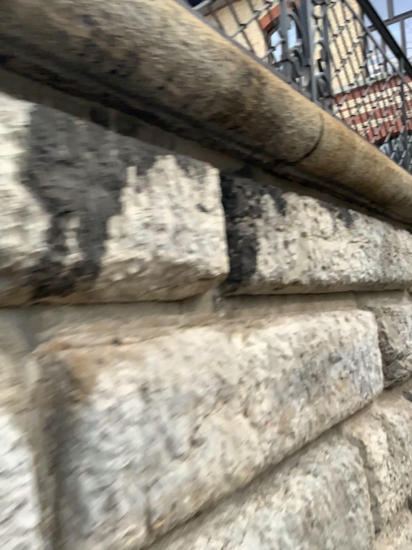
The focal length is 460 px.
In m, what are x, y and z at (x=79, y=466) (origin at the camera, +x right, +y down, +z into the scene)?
(-0.20, 0.32, 0.74)

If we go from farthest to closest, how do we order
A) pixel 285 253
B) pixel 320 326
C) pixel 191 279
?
1. pixel 320 326
2. pixel 285 253
3. pixel 191 279

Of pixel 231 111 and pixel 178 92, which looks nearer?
pixel 178 92

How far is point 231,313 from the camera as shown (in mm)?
1228

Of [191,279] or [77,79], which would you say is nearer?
[77,79]

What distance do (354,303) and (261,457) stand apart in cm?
105

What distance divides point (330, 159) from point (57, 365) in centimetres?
117

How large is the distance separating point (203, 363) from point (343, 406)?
0.79 m

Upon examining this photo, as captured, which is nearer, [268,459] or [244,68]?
[244,68]

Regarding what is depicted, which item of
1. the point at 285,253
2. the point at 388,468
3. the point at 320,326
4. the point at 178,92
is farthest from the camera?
the point at 388,468

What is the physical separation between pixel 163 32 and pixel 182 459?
792 millimetres

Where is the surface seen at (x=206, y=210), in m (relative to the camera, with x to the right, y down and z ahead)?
(0.00, -0.14, 1.07)

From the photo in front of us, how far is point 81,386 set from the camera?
75 centimetres

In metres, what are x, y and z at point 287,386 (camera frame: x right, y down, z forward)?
(0.22, 0.32, 1.25)

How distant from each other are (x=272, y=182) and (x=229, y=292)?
1.50 ft

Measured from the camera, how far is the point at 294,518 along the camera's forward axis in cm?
113

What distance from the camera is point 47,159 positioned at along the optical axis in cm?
73

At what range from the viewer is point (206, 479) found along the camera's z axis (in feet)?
3.03

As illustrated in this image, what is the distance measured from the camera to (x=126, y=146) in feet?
2.89

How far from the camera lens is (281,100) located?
1186mm

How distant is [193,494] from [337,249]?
3.48 ft

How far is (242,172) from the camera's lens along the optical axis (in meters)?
1.42

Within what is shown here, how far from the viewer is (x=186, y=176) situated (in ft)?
3.34
